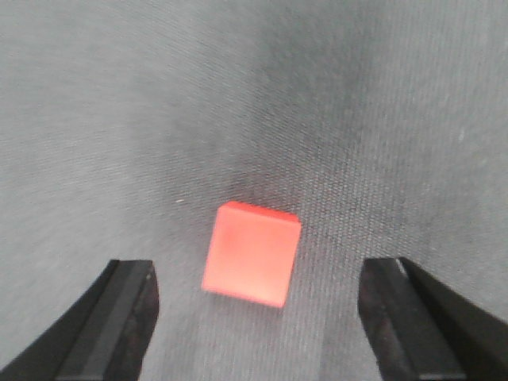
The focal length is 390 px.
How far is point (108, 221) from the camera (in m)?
0.196
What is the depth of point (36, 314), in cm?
19.8
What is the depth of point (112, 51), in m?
0.195
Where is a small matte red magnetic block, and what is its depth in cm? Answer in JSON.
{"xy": [255, 238], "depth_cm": 16.4}
